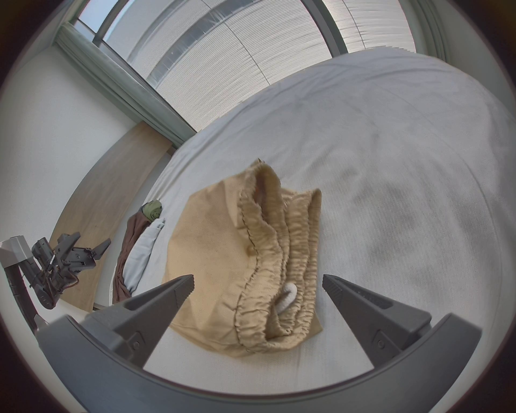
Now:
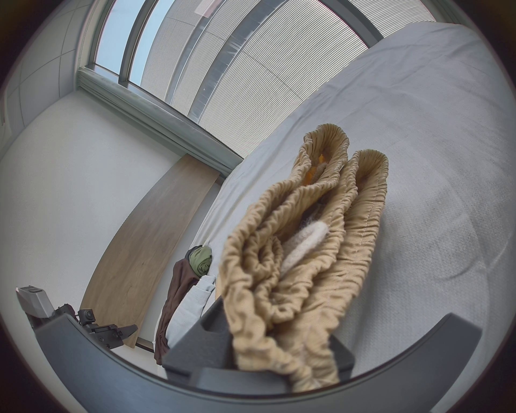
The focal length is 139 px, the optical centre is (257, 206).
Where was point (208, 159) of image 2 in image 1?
[162, 129]
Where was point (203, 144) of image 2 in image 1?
[160, 114]
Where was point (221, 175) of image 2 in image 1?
[173, 146]
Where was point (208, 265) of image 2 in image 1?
[158, 213]
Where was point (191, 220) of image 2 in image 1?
[141, 185]
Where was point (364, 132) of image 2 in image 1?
[268, 125]
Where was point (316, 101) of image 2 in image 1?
[263, 95]
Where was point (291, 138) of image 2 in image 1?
[234, 122]
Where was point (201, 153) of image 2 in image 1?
[157, 122]
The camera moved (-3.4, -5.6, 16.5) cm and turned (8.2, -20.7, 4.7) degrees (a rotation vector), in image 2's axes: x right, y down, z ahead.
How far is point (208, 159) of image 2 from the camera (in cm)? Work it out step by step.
Same point in image 1: (162, 129)
Lens distortion: too large to triangulate
Estimated depth ≈ 119.5 cm
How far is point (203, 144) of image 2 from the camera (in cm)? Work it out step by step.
Same point in image 1: (160, 114)
Lens distortion: too large to triangulate
Estimated depth ≈ 108.1 cm
